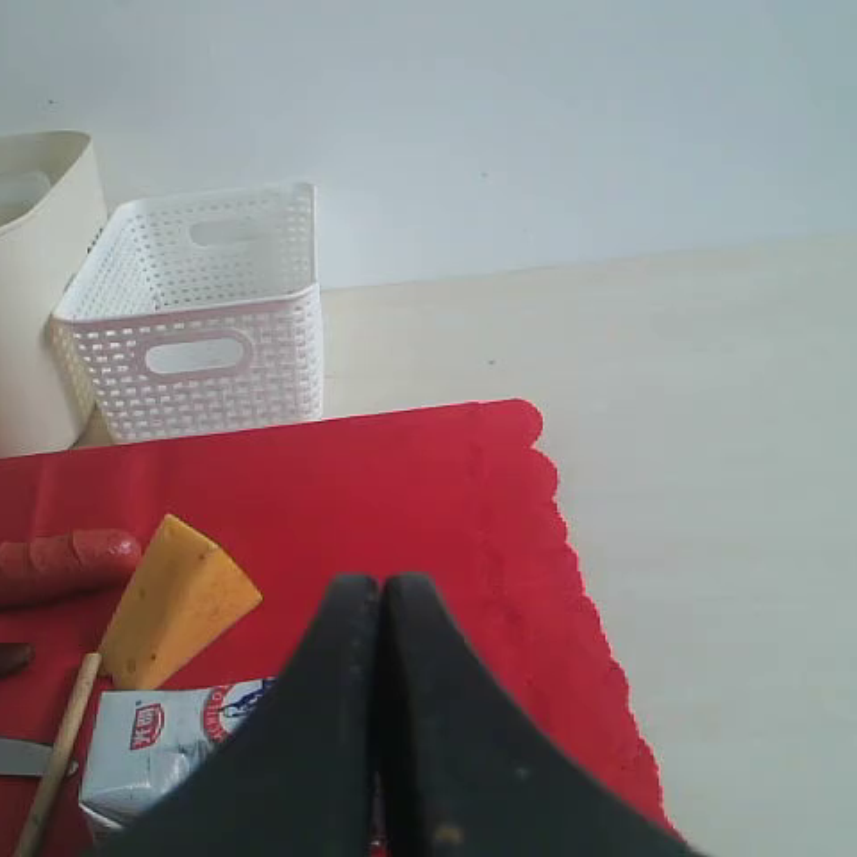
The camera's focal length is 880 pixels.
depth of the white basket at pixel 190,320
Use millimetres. 471 mm
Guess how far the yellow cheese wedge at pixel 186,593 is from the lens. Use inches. 14.2 in
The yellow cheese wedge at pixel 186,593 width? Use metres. 0.042 m
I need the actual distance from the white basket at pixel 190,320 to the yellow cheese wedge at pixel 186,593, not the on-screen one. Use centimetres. 16.5 cm
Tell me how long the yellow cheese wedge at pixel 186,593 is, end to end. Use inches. 2.7 in
